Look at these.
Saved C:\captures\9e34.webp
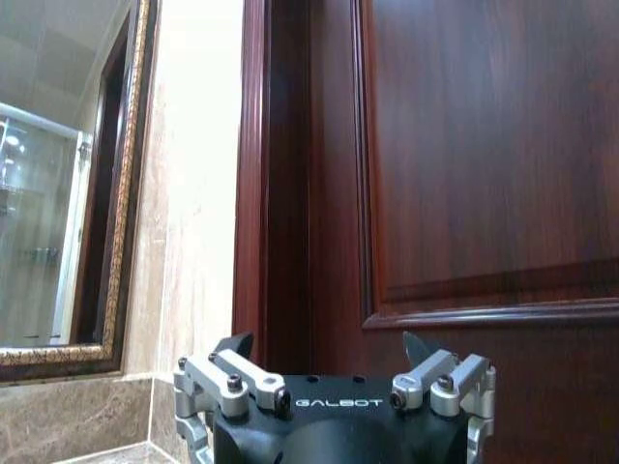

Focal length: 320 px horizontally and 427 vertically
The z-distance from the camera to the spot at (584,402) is 308mm.
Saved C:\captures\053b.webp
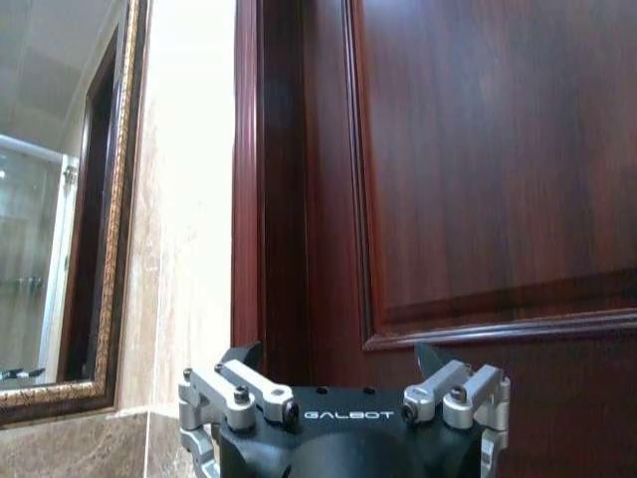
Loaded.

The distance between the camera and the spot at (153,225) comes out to 864mm.
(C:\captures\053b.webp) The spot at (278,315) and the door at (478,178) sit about 341mm from each other.
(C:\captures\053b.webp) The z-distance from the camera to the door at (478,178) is 425mm.
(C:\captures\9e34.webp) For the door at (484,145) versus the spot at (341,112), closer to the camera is the door at (484,145).
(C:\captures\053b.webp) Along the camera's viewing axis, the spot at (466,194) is 433mm out.
